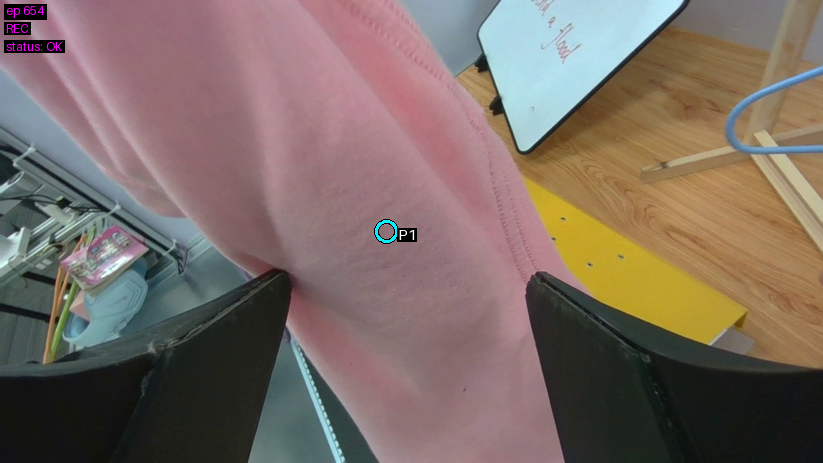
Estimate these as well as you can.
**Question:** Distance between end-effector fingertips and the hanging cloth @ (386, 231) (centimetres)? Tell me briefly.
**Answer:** roughly 3.0 cm

